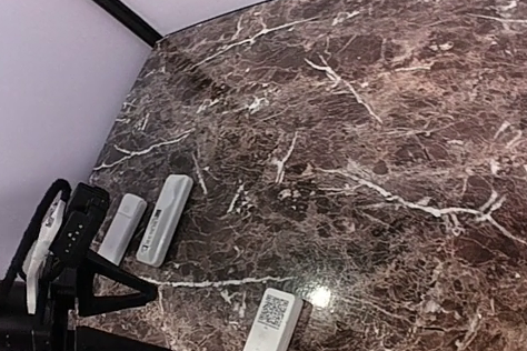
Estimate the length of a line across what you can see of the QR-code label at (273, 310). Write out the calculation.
Real size ≈ 2.7 cm
Edges: (268, 325), (278, 297)
Size in the image = √((278 - 268)² + (325 - 297)²) = 30 px
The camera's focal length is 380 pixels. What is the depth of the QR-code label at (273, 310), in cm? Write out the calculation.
Distance from the camera = focal length · real size / size in the image = 380 · 2.7 / 30 = 34.2 cm
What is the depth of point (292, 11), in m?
0.55
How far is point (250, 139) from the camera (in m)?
0.49
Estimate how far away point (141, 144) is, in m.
0.67
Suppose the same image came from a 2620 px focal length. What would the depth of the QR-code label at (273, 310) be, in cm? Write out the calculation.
Distance from the camera = focal length · real size / size in the image = 2620 · 2.7 / 30 = 235.8 cm
